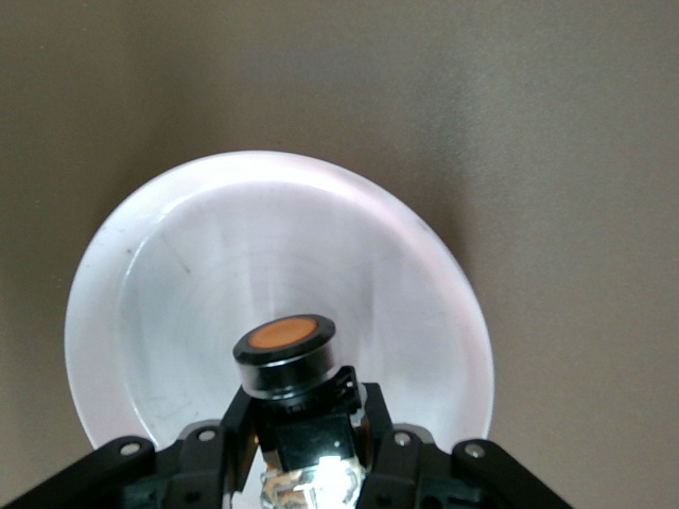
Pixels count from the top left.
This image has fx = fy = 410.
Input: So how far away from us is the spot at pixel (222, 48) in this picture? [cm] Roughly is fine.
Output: 17 centimeters
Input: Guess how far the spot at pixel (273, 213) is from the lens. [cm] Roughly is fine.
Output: 17 centimeters
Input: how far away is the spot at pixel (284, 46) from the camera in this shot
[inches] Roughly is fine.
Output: 7 inches
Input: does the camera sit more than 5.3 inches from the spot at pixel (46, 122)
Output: Yes
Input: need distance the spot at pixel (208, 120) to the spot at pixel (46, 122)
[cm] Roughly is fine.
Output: 8 centimeters
